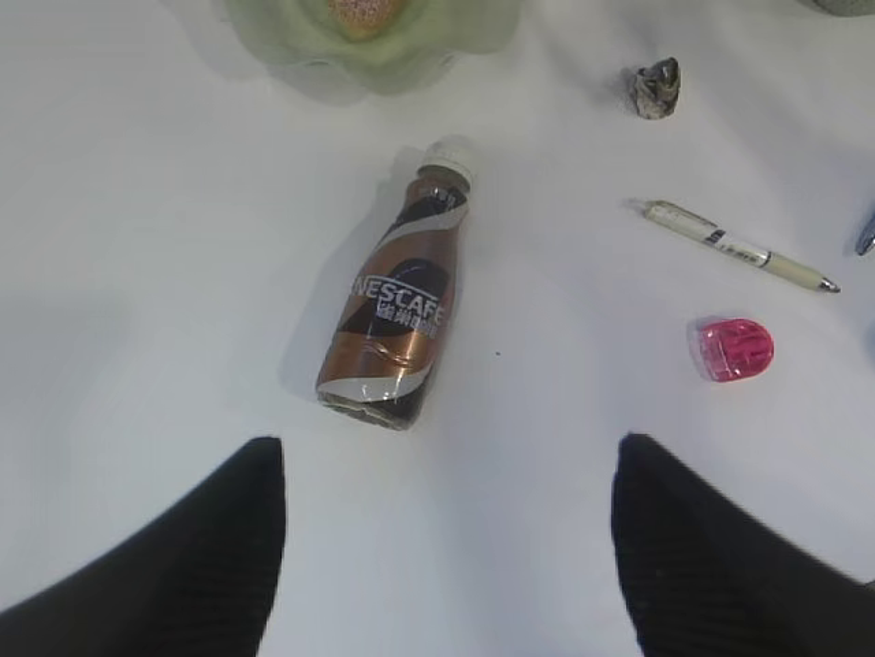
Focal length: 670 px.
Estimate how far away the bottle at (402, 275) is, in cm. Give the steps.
True size: about 5.1 cm
Opposite edges: (367, 262), (454, 294)
Size in the image = sqrt((454 - 367)^2 + (294 - 262)^2) = 93 px
Distance from the camera = focal length * true size / size in the image = 670 * 5.1 / 93 = 36.7 cm
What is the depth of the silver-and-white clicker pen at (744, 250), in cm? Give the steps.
True size: about 13.8 cm
Opposite edges: (646, 205), (834, 292)
Size in the image = sqrt((834 - 646)^2 + (292 - 205)^2) = 207 px
Distance from the camera = focal length * true size / size in the image = 670 * 13.8 / 207 = 44.7 cm
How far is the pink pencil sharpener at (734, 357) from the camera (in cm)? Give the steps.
True size: about 3.6 cm
Opposite edges: (730, 320), (737, 379)
Size in the image = sqrt((737 - 730)^2 + (379 - 320)^2) = 59 px
Distance from the camera = focal length * true size / size in the image = 670 * 3.6 / 59 = 40.9 cm
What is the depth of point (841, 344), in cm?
44.6
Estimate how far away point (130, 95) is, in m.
0.413
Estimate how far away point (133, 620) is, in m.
0.067
